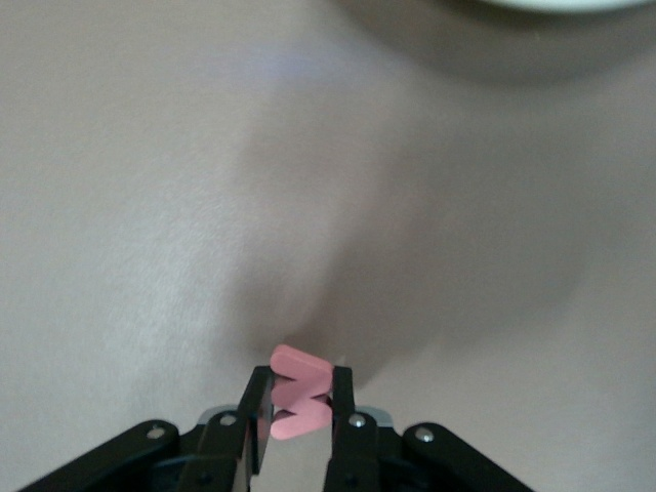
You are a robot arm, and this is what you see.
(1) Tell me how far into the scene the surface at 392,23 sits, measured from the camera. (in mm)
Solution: 147 millimeters or so.
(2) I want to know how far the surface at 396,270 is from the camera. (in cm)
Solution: Maybe 16.3 centimeters.
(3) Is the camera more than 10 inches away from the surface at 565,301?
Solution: No.
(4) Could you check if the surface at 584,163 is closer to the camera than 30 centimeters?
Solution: Yes.
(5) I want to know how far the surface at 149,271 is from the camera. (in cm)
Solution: The depth is 16.2 centimeters.
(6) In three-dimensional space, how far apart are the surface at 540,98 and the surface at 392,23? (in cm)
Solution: Looks like 6.4 centimeters.
